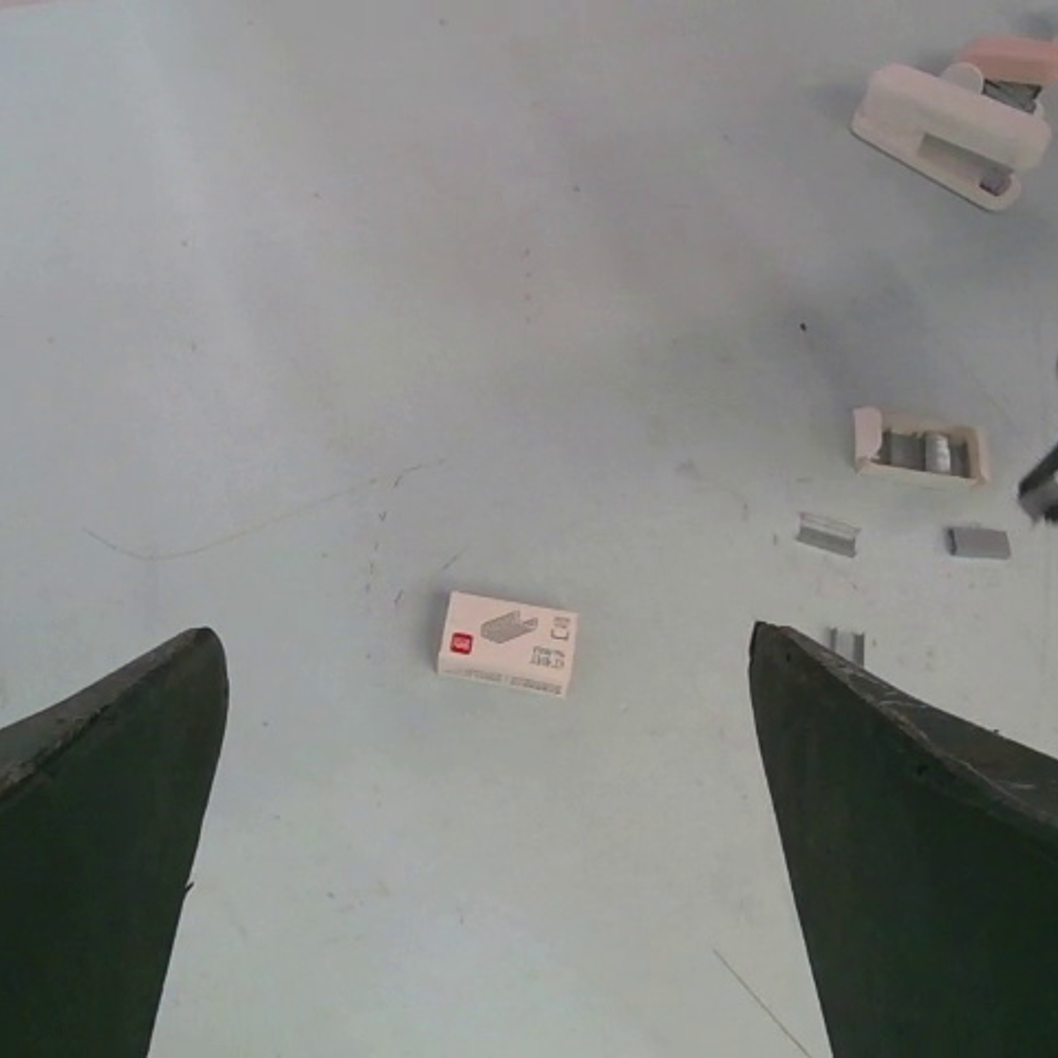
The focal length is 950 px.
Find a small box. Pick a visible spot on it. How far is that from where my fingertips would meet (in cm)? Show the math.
Where the fingertips would meet: at (486, 645), depth ≈ 14.9 cm
Small box: at (508, 640), depth ≈ 39.0 cm
Forward = object depth − fingertip depth = 39.0 − 14.9 = 24.1 cm
Right of the fingertips ≈ 0.6 cm
Down from the fingertips ≈ 2.7 cm
Straight-line distance = √(forward² + right² + down²) = √(24.1² + 0.6² + 2.7²) = 24.3 cm
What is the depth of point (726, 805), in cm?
38.1
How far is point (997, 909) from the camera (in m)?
0.076
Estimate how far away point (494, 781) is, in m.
0.379
